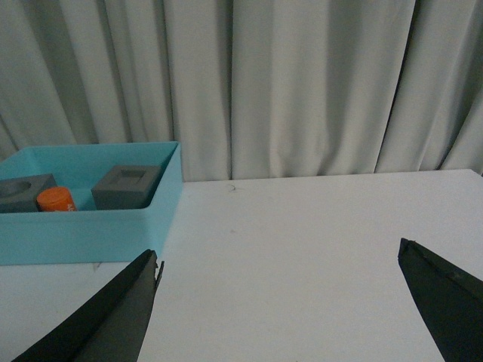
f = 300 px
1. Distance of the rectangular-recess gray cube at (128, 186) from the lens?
19.5 in from the camera.
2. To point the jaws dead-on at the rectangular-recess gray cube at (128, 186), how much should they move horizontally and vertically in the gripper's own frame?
Move the gripper 7.7 in left and 7.1 in down.
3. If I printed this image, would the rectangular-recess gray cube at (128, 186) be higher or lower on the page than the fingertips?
The rectangular-recess gray cube at (128, 186) is higher in the image.
